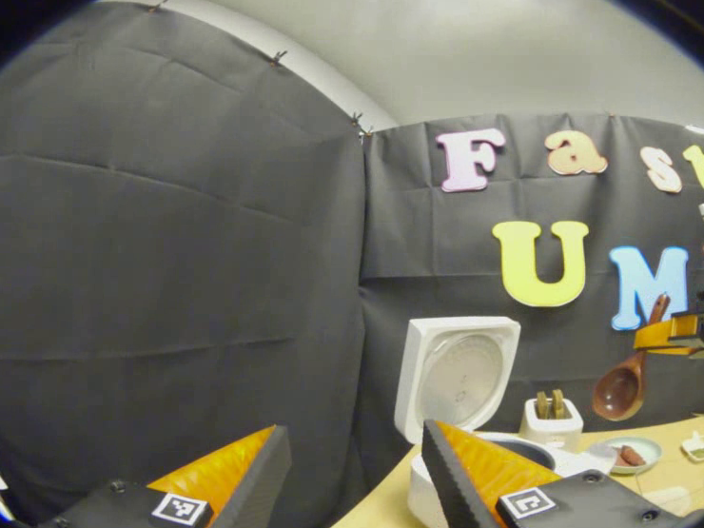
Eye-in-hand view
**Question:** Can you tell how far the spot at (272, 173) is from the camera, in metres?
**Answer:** ~0.93 m

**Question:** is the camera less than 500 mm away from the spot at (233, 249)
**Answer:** nope

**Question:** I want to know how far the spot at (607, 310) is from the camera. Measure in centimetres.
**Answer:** ~77 cm

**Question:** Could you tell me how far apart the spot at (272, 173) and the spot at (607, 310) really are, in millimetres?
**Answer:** ~1260 mm

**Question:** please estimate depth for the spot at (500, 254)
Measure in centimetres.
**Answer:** ~102 cm

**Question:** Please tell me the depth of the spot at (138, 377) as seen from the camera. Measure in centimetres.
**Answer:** ~50 cm

